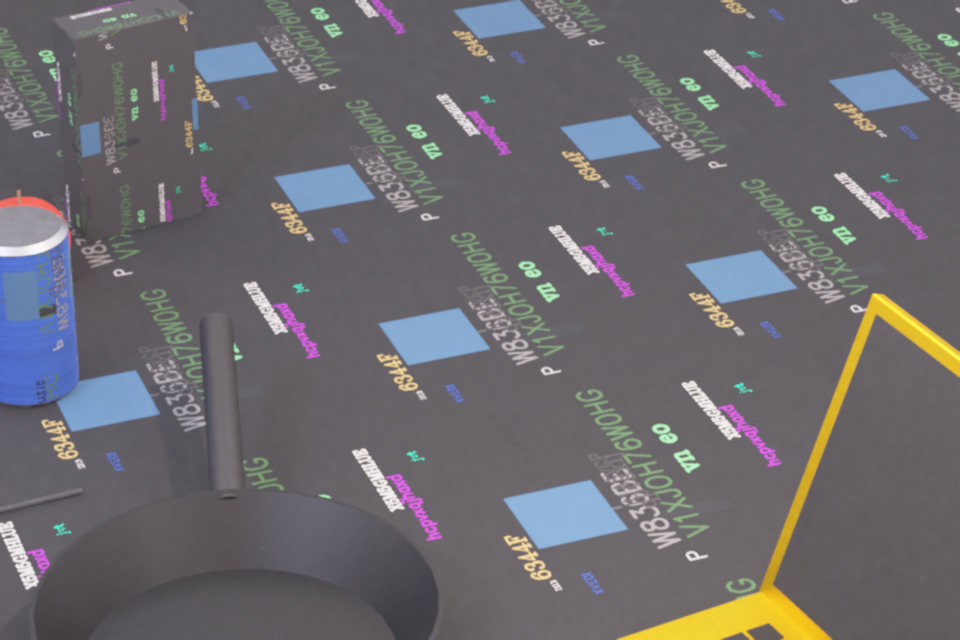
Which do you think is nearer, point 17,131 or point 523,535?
point 523,535

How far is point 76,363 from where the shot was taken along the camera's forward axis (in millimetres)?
2038

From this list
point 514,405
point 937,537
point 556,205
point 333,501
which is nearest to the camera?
point 937,537

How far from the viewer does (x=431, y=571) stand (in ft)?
5.862

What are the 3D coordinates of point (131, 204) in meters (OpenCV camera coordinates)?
(-0.255, -0.085, 2.225)

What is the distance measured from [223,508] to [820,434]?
36.7cm

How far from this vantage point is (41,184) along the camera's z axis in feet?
7.548

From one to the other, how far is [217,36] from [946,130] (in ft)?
1.998

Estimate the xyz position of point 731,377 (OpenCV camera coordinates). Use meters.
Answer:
(0.171, 0.039, 2.062)

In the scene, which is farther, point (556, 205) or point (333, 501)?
point (556, 205)

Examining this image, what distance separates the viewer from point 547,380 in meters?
2.058

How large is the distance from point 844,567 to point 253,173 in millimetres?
720

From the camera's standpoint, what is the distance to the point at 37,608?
1756 millimetres

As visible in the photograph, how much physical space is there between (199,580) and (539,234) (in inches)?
19.50

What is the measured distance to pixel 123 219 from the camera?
2.227 meters

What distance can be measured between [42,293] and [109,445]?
0.356 feet

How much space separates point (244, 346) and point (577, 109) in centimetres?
44.0

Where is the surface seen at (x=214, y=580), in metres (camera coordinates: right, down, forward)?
(-0.162, 0.159, 1.848)

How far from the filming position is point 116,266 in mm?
2192

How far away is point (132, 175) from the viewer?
2214mm

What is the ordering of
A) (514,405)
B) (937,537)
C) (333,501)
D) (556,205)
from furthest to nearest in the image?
(556,205), (514,405), (333,501), (937,537)

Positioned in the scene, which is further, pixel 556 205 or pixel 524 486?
pixel 556 205

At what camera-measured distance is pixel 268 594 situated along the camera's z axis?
1.836 meters
